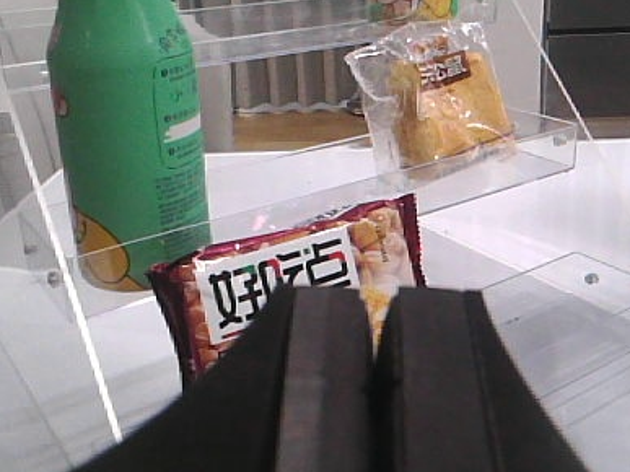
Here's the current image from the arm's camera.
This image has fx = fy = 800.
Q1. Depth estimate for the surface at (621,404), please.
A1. 0.449m

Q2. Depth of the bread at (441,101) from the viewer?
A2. 0.493m

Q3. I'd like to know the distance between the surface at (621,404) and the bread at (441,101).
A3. 0.206m

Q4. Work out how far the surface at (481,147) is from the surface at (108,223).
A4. 0.239m

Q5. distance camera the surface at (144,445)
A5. 0.078m

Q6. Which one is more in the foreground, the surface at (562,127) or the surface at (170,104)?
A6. The surface at (170,104)

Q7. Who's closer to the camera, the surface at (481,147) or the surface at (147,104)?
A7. The surface at (147,104)

